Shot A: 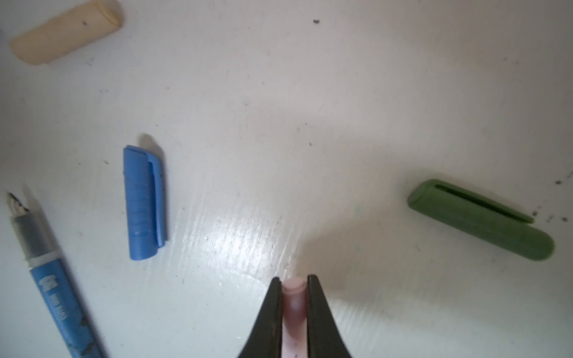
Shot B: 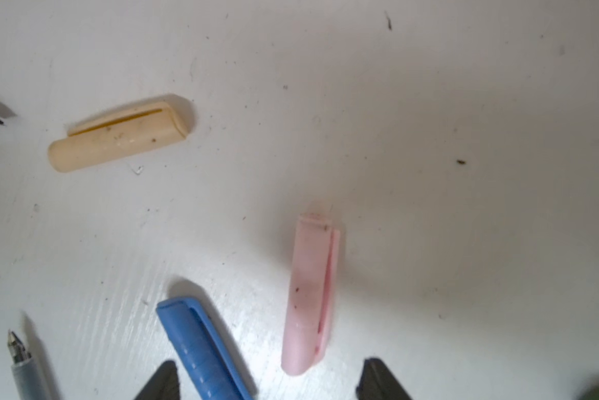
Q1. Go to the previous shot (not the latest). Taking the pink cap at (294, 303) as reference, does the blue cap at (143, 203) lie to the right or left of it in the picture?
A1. left

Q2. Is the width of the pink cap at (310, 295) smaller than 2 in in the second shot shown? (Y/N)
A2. Y

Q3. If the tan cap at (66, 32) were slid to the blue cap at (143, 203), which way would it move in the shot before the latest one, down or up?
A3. down

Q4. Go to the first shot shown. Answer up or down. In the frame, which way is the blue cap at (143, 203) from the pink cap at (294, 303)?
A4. up

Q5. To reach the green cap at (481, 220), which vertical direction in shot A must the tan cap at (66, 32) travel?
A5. down

